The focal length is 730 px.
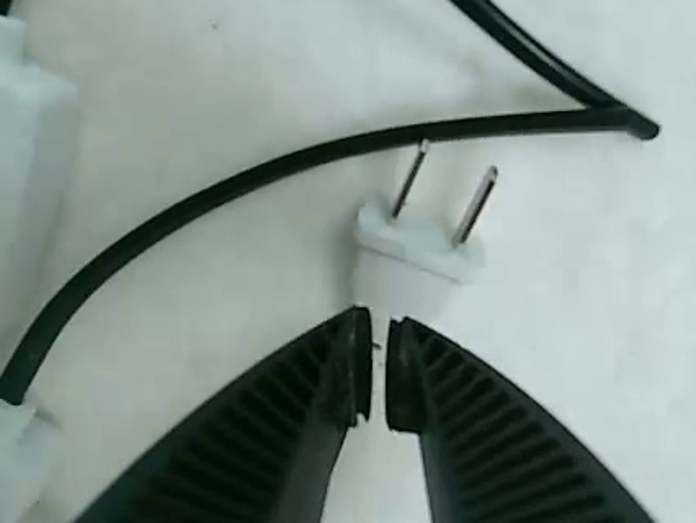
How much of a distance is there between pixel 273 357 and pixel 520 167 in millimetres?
54

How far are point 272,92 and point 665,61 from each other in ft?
0.22

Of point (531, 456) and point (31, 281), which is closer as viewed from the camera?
point (531, 456)

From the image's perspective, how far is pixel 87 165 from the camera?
0.14 metres

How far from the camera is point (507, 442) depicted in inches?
3.91

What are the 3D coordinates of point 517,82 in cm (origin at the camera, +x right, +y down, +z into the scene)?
(2.9, -3.1, 12.4)

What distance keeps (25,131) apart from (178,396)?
0.193 feet

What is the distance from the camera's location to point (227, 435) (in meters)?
0.10

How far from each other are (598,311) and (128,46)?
9.7cm

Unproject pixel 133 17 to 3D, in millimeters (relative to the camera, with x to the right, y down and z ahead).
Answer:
(-36, -41, 126)

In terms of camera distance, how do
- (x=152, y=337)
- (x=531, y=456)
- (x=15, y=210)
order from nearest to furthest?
(x=531, y=456)
(x=15, y=210)
(x=152, y=337)

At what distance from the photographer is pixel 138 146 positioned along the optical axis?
0.439ft

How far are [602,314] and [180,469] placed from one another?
0.08 m

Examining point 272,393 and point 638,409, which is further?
point 638,409

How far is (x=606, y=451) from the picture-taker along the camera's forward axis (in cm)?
14.7

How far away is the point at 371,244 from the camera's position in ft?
0.44

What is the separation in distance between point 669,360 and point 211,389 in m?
0.09

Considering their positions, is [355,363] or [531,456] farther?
[355,363]

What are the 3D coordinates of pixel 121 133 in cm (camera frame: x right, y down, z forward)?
(-3.9, -2.3, 13.3)

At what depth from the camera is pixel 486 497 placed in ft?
0.29

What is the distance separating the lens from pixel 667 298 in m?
0.14

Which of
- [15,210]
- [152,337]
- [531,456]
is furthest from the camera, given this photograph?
[152,337]

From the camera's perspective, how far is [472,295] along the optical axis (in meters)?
0.14
